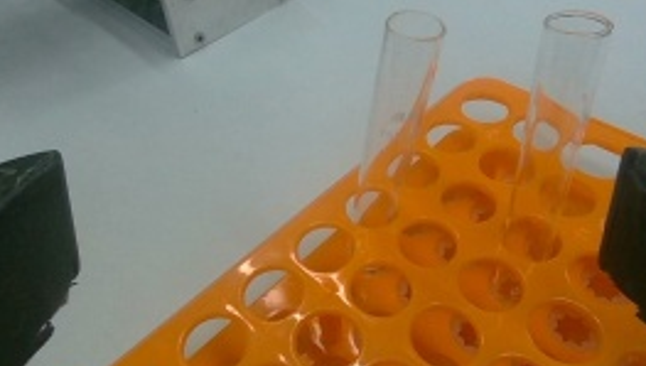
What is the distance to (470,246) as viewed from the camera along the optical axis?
0.166m

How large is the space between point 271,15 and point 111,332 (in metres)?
0.238

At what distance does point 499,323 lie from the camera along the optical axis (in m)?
0.148

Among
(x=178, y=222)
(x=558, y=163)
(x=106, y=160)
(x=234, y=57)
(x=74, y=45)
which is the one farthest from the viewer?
(x=74, y=45)

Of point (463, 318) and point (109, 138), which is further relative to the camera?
point (109, 138)

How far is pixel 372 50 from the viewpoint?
0.326 m

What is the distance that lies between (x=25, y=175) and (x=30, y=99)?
0.281 m

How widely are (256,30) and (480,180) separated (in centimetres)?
21.8

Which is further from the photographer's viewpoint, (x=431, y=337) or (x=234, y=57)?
(x=234, y=57)

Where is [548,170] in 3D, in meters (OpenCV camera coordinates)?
(0.061, -0.003, 0.148)

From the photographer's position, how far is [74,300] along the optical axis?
216 millimetres

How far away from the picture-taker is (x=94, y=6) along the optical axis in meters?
0.388

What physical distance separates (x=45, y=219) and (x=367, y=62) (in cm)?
26.4

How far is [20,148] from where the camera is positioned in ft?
0.932

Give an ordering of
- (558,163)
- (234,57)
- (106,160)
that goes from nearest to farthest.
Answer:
(558,163), (106,160), (234,57)

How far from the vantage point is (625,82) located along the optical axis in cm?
29.1

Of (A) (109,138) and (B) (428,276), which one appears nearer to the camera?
(B) (428,276)

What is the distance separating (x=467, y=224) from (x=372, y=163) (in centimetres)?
3.8

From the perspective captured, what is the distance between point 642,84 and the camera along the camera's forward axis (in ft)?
0.946

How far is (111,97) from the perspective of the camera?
12.21 inches

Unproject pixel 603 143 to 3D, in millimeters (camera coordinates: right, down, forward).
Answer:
(99, -14, 193)

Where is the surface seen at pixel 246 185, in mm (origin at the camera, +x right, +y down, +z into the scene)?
(-37, 1, 256)

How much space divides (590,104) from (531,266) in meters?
0.051
